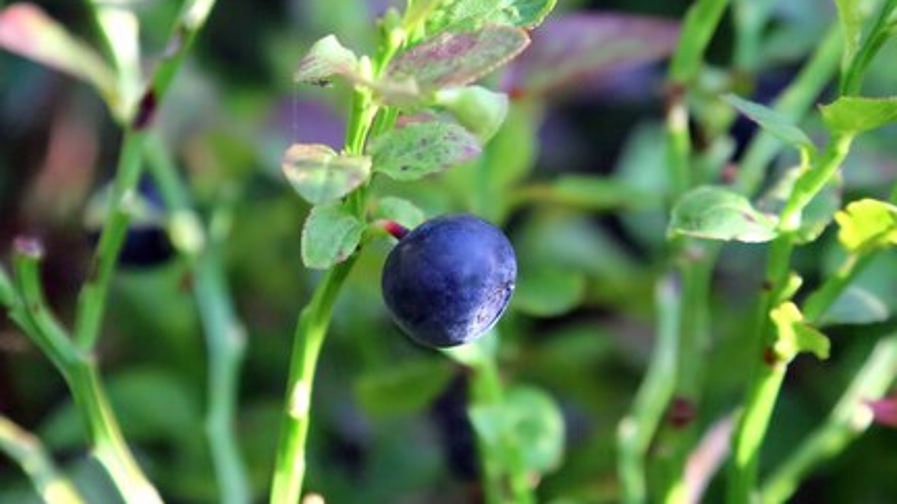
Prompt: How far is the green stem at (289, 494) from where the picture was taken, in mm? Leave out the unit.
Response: 137

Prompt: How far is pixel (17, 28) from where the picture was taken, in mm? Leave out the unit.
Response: 172

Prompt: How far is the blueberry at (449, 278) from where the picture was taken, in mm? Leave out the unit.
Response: 131

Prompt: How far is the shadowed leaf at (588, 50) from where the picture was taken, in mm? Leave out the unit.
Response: 185

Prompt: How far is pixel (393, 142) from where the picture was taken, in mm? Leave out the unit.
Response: 128

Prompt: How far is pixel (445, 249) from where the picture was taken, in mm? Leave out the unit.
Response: 131

